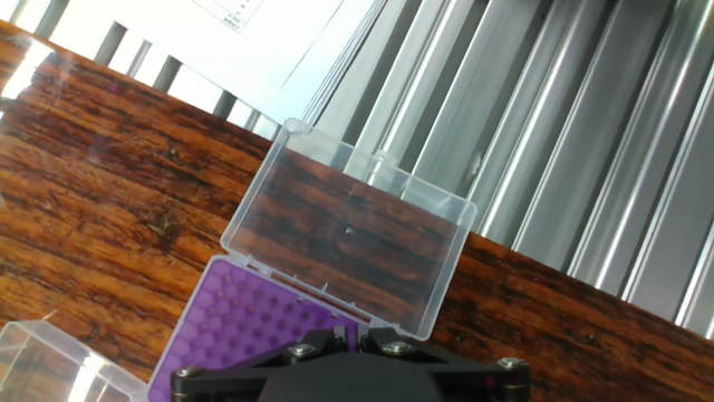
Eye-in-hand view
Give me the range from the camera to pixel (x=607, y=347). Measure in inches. approximately 12.5in
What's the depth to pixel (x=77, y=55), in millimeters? approximately 312mm
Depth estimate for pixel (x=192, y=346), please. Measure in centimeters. approximately 26.1cm
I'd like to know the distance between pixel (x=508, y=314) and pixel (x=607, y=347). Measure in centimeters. approximately 6.6cm
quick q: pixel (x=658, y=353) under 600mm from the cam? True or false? true
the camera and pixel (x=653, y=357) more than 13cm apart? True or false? true
